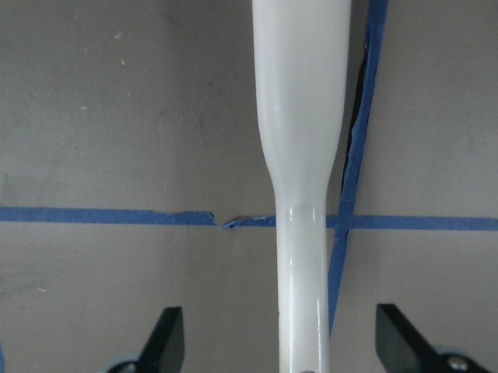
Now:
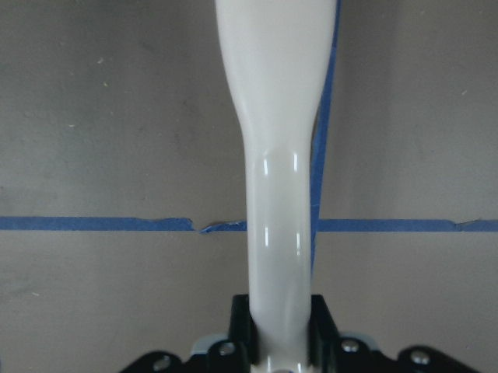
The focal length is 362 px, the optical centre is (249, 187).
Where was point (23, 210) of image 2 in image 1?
[30, 201]
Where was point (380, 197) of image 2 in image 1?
[422, 192]
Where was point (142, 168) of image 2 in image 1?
[160, 156]
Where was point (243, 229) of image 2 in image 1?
[270, 226]
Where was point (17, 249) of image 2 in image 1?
[23, 242]
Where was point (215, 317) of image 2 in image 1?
[236, 317]
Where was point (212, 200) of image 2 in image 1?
[236, 193]
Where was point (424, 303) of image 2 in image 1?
[460, 306]
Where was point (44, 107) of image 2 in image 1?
[53, 86]
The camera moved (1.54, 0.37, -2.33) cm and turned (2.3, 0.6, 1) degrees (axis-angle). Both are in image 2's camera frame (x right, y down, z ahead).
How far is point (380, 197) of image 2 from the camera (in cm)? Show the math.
Same point in image 1: (422, 192)
Lens distortion: small
With the camera's turn undone = (422, 192) rotated by (-2.3, -0.6, -1) degrees = (418, 204)
Disparity in x = 418 - 380 = 38 px
Pixels from centre = 418 - 249 = 169 px
Depth = (focal length * move right - pixels from centre * move ahead) / disparity = (362 * 1.54 - 169 * (-2.33)) / 38 = (557.48 - (-393.77)) / 38 = 951.25 / 38 = 25.0 cm
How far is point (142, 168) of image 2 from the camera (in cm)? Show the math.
Same point in image 1: (160, 156)
Lens distortion: small
With the camera's turn undone = (160, 156) rotated by (-2.3, -0.6, -1) degrees = (156, 172)
Disparity in x = 156 - 142 = 14 px
Pixels from centre = 156 - 249 = -93 px
Depth = (focal length * move right - pixels from centre * move ahead) / disparity = (362 * 1.54 - (-93) * (-2.33)) / 14 = (557.48 - 216.69) / 14 = 340.79 / 14 = 24.3 cm
